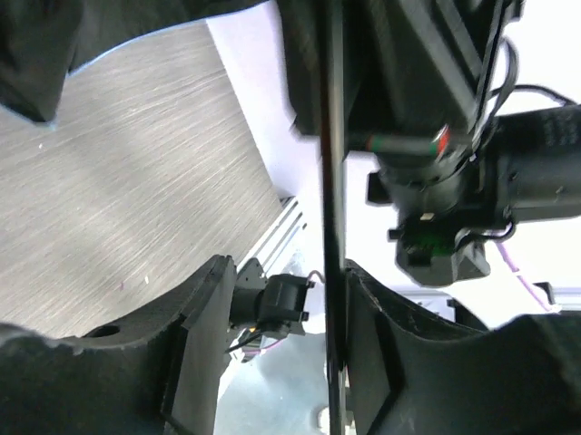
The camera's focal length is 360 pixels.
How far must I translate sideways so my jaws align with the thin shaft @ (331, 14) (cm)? 1.5 to the right
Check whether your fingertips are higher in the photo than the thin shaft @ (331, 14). no
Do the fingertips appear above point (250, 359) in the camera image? yes
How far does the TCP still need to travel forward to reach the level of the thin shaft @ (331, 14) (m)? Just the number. 0.028
